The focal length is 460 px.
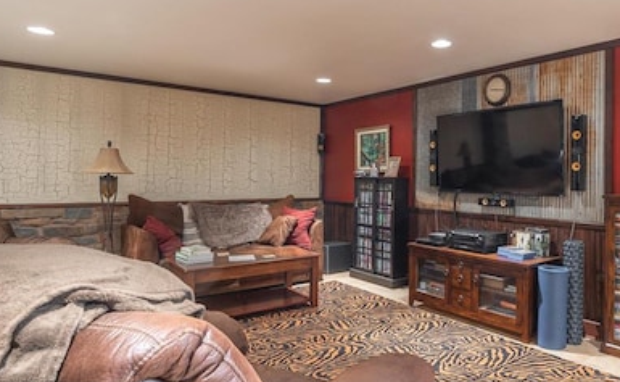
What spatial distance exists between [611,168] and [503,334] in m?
1.54

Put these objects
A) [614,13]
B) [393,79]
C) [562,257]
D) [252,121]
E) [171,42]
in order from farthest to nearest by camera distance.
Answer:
[252,121] > [393,79] > [171,42] > [562,257] > [614,13]

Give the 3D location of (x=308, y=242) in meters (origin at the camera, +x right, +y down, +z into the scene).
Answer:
(0.02, 0.55, 4.89)

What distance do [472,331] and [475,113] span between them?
200 cm

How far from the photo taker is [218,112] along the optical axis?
5.89 m

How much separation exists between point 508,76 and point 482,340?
2.35 m

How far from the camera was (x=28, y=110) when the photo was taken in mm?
4985

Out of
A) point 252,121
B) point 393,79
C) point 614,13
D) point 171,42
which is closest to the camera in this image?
point 614,13

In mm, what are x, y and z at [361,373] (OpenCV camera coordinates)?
(156, 532, 1318)

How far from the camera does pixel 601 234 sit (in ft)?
10.6

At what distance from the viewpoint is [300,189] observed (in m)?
6.52

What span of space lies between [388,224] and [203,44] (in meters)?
2.61

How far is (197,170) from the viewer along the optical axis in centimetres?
577

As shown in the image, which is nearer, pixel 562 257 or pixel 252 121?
pixel 562 257

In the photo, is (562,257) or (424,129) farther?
(424,129)

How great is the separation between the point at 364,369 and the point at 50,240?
3.70m

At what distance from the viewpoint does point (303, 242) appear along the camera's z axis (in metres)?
4.92

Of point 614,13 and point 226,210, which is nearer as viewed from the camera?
point 614,13

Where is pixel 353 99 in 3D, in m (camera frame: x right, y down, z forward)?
(0.61, -1.21, 6.08)

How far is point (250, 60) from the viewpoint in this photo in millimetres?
4354

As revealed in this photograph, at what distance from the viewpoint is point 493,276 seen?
3.53 metres

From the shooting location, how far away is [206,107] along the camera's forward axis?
5827 mm

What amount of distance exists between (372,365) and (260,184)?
194 inches
